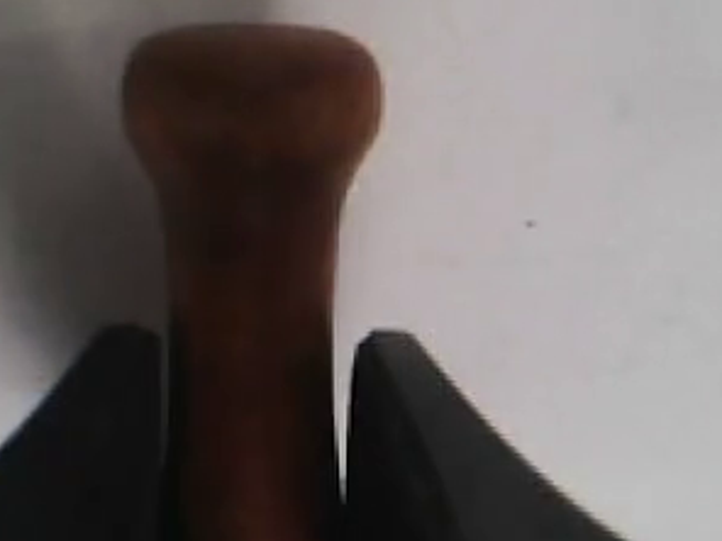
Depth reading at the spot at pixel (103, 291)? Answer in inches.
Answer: 5.2
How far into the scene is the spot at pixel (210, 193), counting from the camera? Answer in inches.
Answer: 4.2
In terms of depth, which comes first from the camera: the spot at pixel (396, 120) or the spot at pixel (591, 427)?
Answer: spot at pixel (396, 120)
